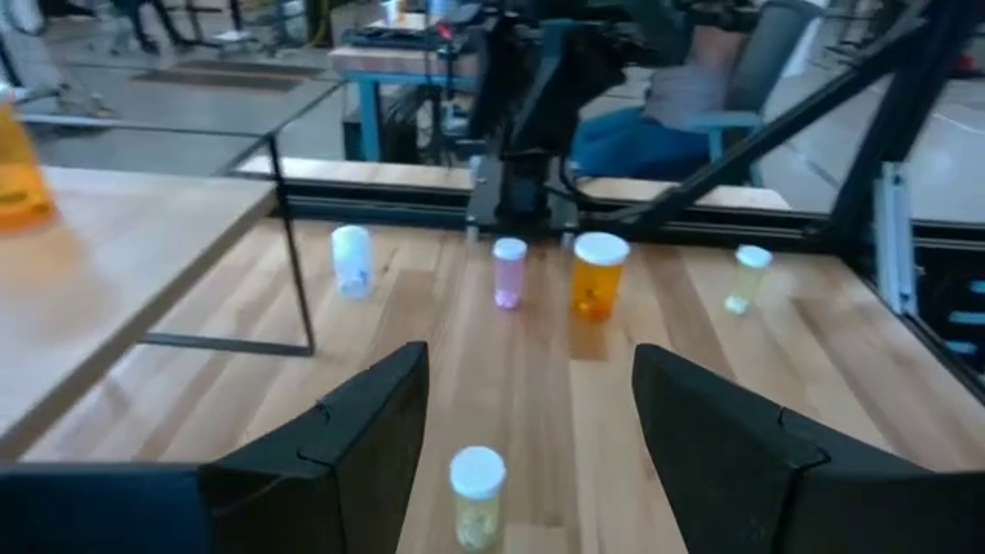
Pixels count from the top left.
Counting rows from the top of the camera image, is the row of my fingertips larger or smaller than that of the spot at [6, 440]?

smaller

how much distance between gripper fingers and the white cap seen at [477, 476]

158 mm

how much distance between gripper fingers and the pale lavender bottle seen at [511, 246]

329 mm

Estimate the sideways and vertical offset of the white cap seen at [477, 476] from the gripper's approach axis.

19 mm left, 119 mm down

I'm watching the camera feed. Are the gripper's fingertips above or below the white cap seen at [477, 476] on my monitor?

above

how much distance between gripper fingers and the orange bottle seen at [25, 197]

307 mm

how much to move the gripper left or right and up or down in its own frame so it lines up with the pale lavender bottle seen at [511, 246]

3 mm right, 65 mm down

